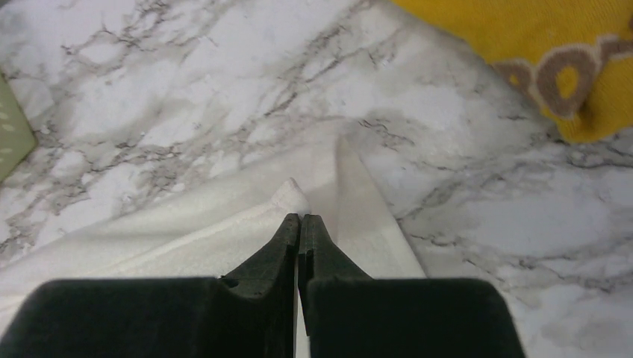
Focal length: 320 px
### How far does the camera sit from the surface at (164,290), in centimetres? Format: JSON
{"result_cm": 3.3}

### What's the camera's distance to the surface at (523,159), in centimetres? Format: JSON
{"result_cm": 20.5}

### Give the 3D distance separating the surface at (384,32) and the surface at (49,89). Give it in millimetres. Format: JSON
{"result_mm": 326}

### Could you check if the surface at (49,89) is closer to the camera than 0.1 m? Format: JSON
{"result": false}

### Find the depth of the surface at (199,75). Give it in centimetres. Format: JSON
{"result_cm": 27.0}

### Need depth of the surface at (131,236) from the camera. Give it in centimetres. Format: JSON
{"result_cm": 27.7}

